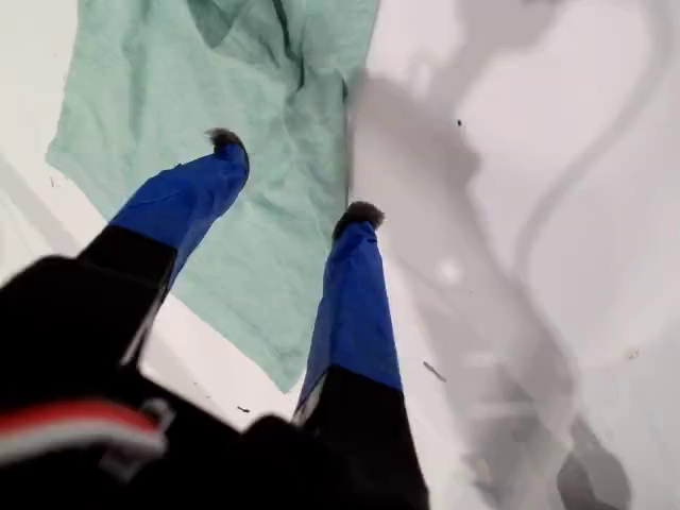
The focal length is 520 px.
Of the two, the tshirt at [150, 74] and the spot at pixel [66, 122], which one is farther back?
The spot at pixel [66, 122]
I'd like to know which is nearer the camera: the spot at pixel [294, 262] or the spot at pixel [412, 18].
The spot at pixel [412, 18]
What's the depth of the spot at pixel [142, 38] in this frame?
Approx. 35.5 cm
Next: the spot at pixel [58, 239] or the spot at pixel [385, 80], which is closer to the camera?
The spot at pixel [385, 80]
